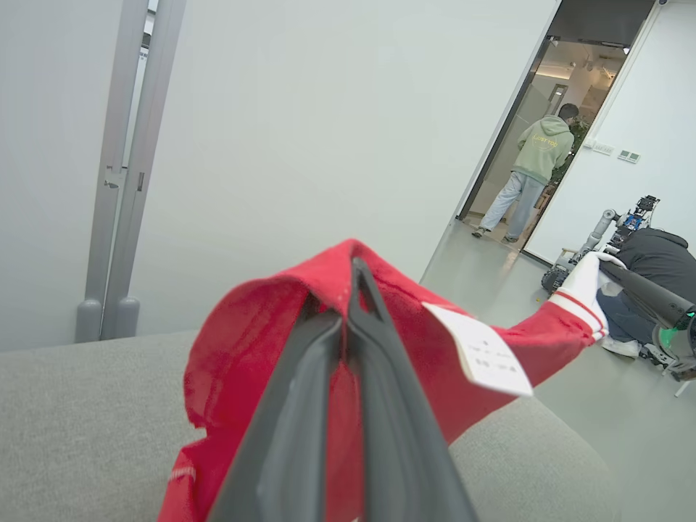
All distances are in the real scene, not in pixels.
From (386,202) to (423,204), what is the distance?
166mm

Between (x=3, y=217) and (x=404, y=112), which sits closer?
(x=3, y=217)

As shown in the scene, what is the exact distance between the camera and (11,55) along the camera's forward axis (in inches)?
16.46

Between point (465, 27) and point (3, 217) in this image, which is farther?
point (465, 27)

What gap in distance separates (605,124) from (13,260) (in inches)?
168.54

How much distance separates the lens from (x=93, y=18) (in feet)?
1.479

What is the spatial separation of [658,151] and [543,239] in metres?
1.216

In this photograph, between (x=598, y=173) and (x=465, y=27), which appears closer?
(x=465, y=27)

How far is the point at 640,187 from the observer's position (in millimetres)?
3093

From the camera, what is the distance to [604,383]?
1.894 meters

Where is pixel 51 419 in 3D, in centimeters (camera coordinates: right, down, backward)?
(-27.2, 14.7, -30.8)

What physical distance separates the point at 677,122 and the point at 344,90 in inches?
141.19

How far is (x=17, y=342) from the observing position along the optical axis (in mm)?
600

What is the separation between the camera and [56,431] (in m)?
0.299

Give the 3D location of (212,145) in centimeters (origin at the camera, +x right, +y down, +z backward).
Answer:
(-25.3, -21.6, -64.1)

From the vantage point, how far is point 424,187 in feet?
3.540

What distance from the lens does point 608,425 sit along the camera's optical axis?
5.086ft
